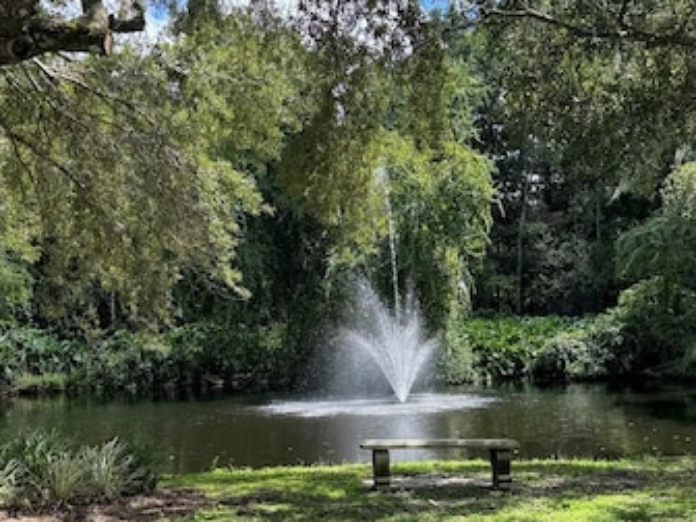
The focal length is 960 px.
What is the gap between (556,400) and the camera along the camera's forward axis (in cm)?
2240

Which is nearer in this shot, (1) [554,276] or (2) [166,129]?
(2) [166,129]

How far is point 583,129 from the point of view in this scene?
33.1ft

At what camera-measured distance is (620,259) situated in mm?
31095

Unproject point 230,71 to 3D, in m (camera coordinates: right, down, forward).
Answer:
(-1.31, -2.14, 11.06)

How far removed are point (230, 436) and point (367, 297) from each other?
9644 mm

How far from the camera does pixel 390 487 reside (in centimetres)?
851

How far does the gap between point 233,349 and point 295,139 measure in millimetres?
19508

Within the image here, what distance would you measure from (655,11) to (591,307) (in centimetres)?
3239

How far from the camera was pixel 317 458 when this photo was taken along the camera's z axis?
1450 centimetres

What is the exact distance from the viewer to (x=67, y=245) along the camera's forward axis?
36.0ft

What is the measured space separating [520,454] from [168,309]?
6.29 m

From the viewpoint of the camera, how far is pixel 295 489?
902 centimetres

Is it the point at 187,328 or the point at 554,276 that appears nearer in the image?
the point at 187,328

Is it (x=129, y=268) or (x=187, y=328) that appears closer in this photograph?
(x=129, y=268)

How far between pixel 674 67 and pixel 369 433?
8720 mm

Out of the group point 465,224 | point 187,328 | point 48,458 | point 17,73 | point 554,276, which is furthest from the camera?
point 554,276

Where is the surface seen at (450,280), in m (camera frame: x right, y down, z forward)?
(2.77, 0.53, 25.55)

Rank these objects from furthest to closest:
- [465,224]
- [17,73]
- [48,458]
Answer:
[465,224] > [17,73] > [48,458]

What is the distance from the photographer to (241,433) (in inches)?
701

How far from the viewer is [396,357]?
25.4 m

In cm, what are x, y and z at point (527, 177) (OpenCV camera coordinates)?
(824, -384, 4356)

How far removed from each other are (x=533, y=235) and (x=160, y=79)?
32901 mm
